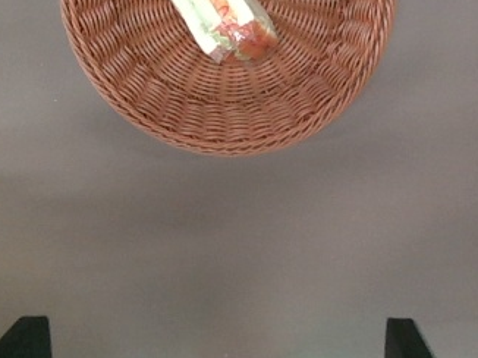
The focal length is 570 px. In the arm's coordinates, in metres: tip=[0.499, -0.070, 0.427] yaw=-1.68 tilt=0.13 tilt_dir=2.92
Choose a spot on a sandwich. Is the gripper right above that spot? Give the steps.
Sandwich: at (229, 25)
Going straight down, the gripper lands at: (256, 73)
Gap right in the picture ≈ -0.016 m
Gap up in the picture ≈ 0.058 m
Picture right, in the arm's axes = (cos(yaw), sin(yaw)) = (cos(-1.68), sin(-1.68)) = (-0.109, -0.994)
Picture up, in the arm's axes = (-sin(yaw), cos(yaw)) = (0.994, -0.109)
Move = gap right · picture right + gap up · picture up = -0.016 · (-0.109, -0.994) + 0.058 · (0.994, -0.109) = (0.059, 0.010) m
Target = tip + move = (0.499, -0.070) + (0.059, 0.010) = (0.558, -0.060) m
Distance to move = √(0.059² + 0.010²) = 0.060 m
Lined up (within 0.02 m)? 0.060 ≥ 0.02, so no
